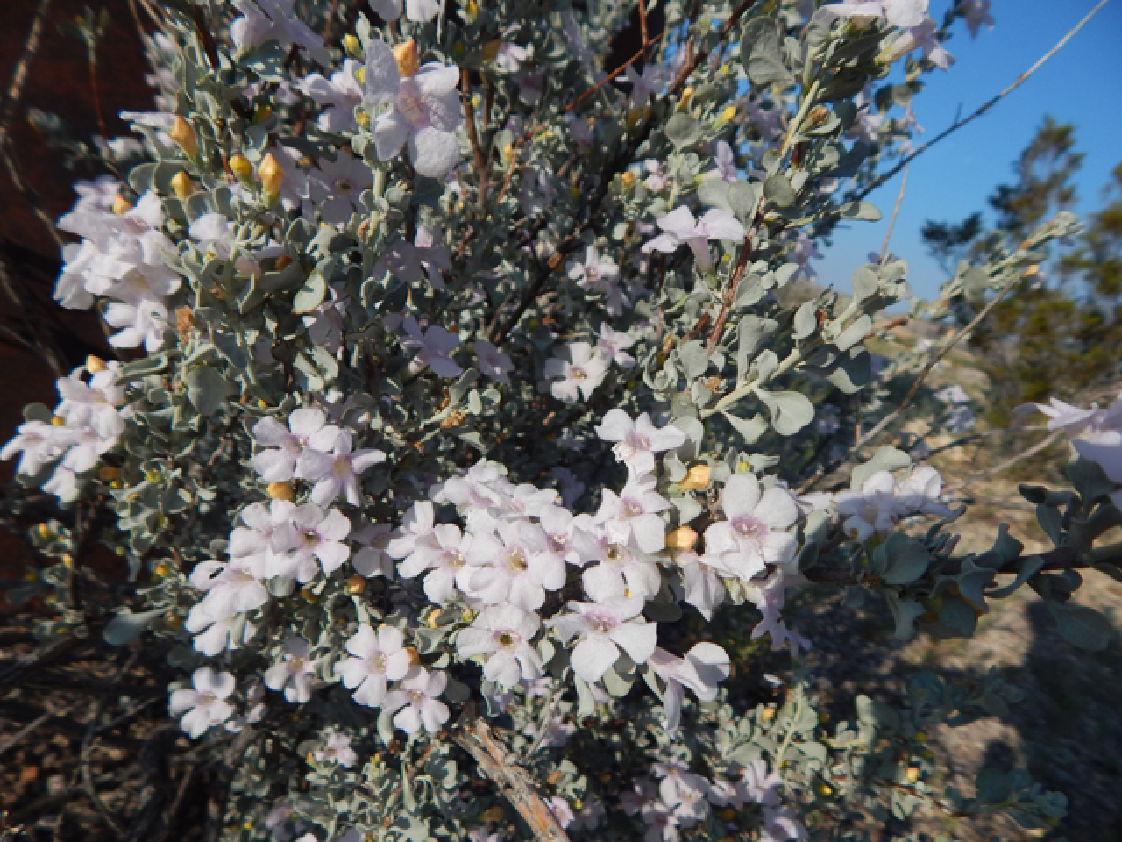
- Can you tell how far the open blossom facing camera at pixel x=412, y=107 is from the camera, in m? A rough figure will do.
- Estimated at 0.12 m.
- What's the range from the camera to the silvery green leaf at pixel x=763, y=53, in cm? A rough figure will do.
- It's 12 cm away.
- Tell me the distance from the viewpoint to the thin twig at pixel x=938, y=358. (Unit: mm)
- I'd say 173 mm.
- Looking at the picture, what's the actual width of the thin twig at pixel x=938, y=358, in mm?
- Roughly 2 mm.
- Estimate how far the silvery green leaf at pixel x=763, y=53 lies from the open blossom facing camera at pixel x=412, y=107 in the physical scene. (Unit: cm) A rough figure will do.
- ~6 cm
